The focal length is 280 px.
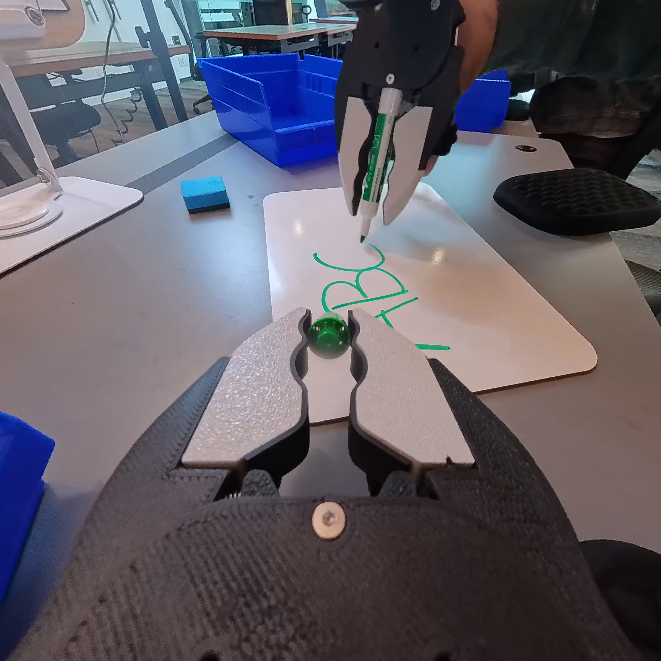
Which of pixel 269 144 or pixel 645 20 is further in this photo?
pixel 269 144

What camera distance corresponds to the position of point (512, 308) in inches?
9.13

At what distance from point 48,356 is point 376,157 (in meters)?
0.296

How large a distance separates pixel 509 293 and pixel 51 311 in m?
0.389

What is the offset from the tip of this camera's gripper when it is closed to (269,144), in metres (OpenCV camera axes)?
(-0.094, -0.276, 0.281)

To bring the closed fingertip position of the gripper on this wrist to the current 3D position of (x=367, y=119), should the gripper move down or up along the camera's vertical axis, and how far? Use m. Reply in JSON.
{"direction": "up", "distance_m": 0.165}

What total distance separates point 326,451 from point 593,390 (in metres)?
0.180

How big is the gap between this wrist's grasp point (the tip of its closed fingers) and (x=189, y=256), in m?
0.208

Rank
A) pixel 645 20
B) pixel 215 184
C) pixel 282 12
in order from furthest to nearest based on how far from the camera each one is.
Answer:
pixel 282 12 → pixel 215 184 → pixel 645 20

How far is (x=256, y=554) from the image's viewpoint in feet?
0.150

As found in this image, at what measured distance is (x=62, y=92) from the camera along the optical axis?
4.348 ft

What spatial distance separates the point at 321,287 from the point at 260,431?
19.1cm

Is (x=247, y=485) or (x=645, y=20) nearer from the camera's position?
(x=247, y=485)

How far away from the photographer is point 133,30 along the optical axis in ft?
12.762

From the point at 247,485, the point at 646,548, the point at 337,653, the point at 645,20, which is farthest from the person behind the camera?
the point at 645,20

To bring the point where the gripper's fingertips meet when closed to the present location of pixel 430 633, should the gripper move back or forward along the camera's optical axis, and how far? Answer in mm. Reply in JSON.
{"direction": "back", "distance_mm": 106}

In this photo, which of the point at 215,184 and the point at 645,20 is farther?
the point at 215,184

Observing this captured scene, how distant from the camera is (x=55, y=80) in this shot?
1.574 m

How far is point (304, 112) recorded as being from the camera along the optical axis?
61.8 cm

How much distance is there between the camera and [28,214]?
31.3cm

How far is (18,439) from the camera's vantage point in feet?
0.387

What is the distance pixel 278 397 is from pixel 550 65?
36.6 cm

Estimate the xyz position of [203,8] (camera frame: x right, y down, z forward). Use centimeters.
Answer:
(-203.3, -514.6, 443.1)

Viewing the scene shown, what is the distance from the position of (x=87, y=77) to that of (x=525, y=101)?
233.0cm

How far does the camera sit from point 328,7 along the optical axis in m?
4.432

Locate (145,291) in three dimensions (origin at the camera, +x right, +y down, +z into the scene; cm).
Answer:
(-16.5, -3.5, 24.7)

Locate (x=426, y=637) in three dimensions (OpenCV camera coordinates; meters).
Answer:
(0.013, 0.042, 0.038)
